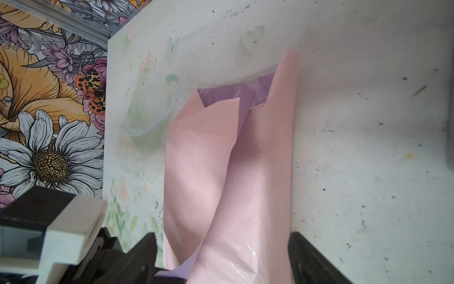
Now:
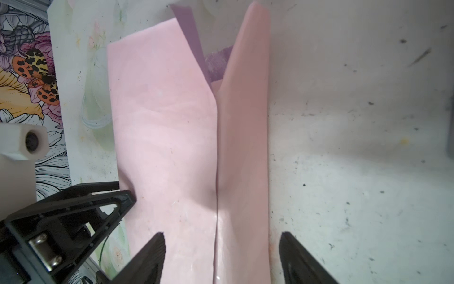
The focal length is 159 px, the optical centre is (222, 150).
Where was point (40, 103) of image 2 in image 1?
[89, 112]
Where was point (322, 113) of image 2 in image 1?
[340, 130]
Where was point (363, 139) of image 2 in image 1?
[375, 152]
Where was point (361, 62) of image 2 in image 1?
[372, 92]
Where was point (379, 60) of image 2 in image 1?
[386, 92]
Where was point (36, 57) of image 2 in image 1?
[92, 76]
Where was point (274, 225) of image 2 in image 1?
[296, 226]
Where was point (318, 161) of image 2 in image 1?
[336, 170]
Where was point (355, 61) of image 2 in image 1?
[367, 91]
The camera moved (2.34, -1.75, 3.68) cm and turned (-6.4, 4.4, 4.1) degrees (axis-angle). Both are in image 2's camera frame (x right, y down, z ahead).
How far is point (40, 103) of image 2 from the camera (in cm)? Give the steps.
Match in image 1: (89, 112)
Lens distortion: small
Corrected for the turn = (89, 112) rotated by (6.4, -4.4, -4.1) degrees = (59, 100)
Shift in x = 59 - 40 = 19 px
Pixels from centre = 59 - 222 = -163 px
Depth = (focal length × move right - pixels from centre × move ahead) / shift = (159 × 2.34 - (-163) × 3.68) / 19 = (372.06 - (-599.84)) / 19 = 971.9 / 19 = 51.2 cm
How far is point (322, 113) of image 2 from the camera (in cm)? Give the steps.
Match in image 1: (340, 130)
Lens distortion: small
Corrected for the turn = (340, 130) rotated by (6.4, -4.4, -4.1) degrees = (322, 105)
Shift in y = 105 - 113 = -8 px, too small to triangulate
Depth ≈ 13.3 cm
